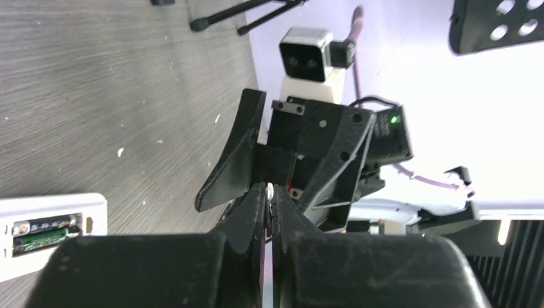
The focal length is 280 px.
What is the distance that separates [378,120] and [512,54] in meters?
0.61

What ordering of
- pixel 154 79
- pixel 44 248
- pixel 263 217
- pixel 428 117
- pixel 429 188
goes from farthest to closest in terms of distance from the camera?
pixel 428 117, pixel 429 188, pixel 154 79, pixel 44 248, pixel 263 217

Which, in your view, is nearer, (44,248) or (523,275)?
(44,248)

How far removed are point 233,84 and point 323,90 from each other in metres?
0.36

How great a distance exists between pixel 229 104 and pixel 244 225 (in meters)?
0.49

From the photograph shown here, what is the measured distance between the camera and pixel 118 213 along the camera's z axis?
268 millimetres

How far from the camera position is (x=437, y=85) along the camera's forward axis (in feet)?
2.29

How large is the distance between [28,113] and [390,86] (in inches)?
28.56

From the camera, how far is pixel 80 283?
31mm

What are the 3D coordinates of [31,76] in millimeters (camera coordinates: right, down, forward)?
(-175, -57, 200)

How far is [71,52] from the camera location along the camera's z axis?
230 millimetres

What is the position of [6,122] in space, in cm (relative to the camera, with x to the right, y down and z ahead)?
(-17.7, -2.1, 18.3)

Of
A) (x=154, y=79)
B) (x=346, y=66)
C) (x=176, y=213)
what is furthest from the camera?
(x=176, y=213)

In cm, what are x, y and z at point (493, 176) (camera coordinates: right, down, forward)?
(62.0, 6.0, 76.6)

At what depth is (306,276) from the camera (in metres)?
0.03

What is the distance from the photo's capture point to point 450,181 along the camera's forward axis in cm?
43.5

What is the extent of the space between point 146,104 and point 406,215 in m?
0.45

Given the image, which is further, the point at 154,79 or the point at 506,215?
the point at 506,215

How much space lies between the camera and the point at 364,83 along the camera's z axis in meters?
0.72

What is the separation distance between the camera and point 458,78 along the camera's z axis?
2.243 feet

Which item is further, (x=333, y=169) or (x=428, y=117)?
(x=428, y=117)

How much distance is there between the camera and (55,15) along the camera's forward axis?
21.9 cm

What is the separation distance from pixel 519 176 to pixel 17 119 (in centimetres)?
102.8

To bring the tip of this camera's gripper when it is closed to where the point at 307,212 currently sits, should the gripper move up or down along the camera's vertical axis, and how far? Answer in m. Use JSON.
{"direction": "down", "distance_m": 0.021}

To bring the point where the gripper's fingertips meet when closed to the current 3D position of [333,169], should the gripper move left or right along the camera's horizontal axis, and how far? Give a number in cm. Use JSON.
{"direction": "right", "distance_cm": 4.9}

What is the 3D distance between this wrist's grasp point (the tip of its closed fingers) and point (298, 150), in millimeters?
109

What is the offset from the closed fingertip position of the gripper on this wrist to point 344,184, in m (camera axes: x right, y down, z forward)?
(0.063, 0.006, 0.079)
